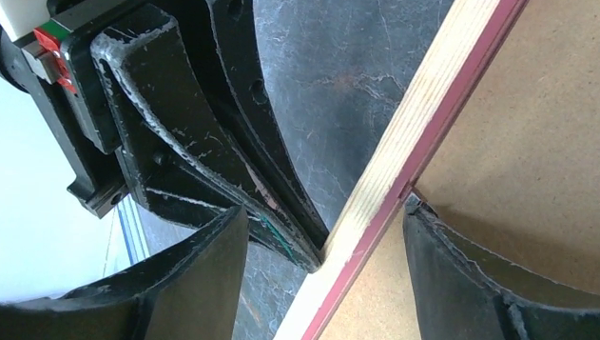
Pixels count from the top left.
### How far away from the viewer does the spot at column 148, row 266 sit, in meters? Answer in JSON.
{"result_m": 0.093}

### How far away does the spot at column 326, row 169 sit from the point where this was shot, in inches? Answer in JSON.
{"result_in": 8.4}

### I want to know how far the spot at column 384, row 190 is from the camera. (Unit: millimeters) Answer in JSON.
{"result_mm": 153}

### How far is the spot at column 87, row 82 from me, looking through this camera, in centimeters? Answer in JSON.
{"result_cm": 11.7}

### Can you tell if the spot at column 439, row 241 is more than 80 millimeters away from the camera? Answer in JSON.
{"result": true}

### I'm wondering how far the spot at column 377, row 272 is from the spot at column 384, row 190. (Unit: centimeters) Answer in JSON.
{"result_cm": 3.8}

